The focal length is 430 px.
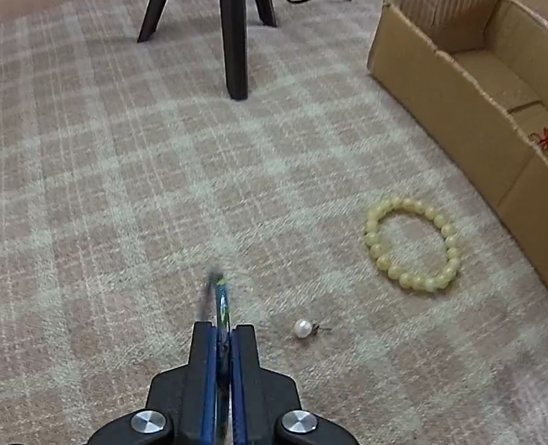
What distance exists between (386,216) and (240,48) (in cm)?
15.2

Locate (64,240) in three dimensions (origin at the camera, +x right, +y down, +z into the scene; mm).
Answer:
(-112, 10, 214)

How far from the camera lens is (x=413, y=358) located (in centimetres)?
20.0

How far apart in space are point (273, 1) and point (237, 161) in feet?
0.730

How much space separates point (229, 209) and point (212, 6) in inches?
9.50

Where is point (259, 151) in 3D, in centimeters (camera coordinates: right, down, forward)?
(-0.9, -4.3, 26.4)

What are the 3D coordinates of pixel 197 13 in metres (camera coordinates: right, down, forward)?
(-0.066, -0.194, 0.364)

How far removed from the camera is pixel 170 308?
0.201 meters

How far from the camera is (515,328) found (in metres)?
0.214

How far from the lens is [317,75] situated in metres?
0.319

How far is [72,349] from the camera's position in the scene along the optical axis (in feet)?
0.596

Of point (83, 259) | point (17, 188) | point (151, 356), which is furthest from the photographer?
point (17, 188)

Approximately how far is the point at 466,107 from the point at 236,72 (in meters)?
0.158

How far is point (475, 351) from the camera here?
0.205m

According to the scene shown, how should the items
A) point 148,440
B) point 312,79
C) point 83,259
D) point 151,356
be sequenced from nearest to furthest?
point 148,440
point 151,356
point 83,259
point 312,79

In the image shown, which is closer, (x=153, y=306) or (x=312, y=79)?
(x=153, y=306)

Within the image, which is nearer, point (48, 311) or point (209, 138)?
point (48, 311)

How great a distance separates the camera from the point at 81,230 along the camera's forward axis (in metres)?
0.219

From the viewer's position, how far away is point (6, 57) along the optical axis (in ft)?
1.002

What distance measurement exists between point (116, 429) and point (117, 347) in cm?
12.3

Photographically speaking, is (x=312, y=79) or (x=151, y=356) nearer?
(x=151, y=356)

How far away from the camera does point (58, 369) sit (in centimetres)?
17.5

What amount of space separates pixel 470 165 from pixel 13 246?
0.281 meters
